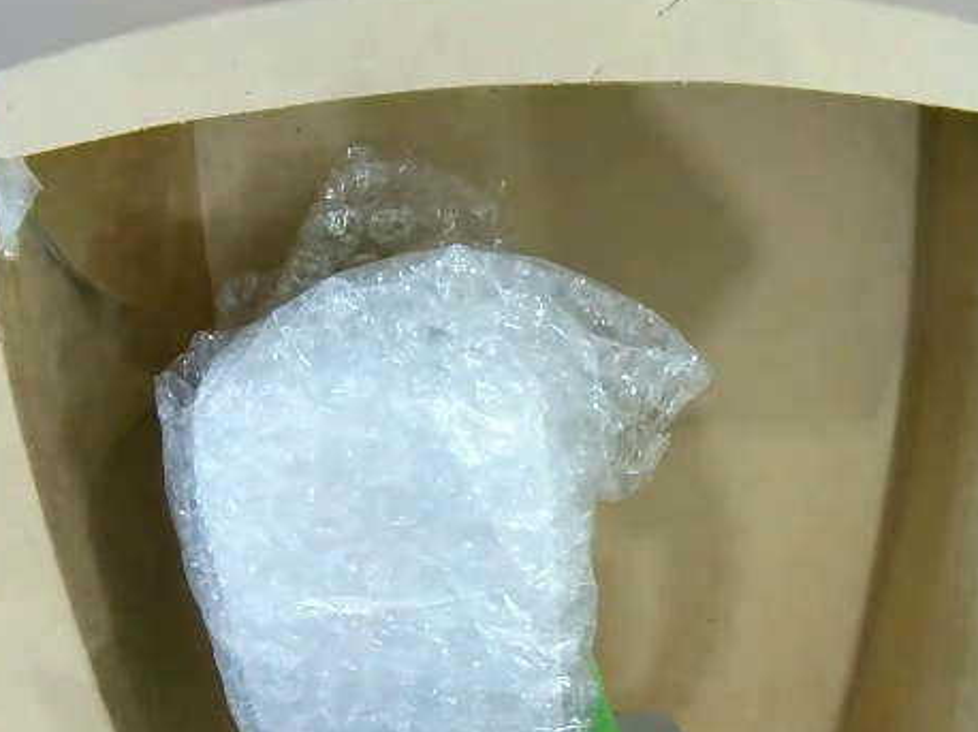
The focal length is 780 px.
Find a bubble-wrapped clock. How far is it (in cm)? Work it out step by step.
Location: (393, 596)
Edge pixels: (178, 524), (593, 648)
Apparent size = √((593 - 178)² + (648 - 524)²) = 433 px
Physical size ≈ 5.8 cm
Depth = focal length · physical size / apparent size = 780 · 5.8 / 433 = 10.4 cm
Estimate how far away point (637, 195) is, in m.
0.166
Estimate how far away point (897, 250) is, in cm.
16.5
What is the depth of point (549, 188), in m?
0.167
